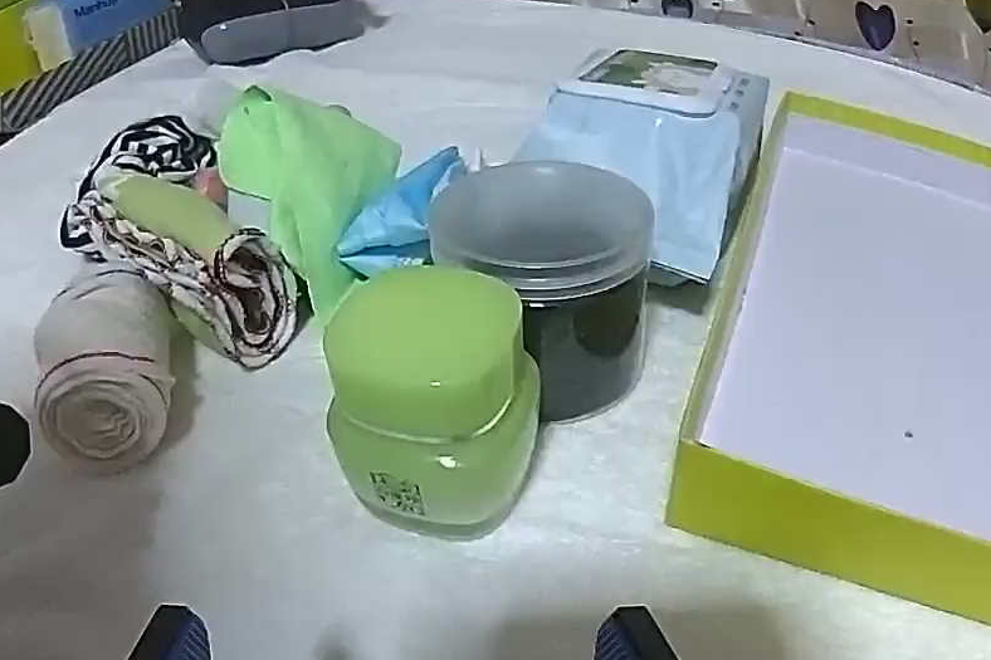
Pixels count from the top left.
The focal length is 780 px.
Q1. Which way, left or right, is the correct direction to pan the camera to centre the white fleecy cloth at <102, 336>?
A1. left

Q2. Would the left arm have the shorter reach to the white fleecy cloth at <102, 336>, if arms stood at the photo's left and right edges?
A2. yes

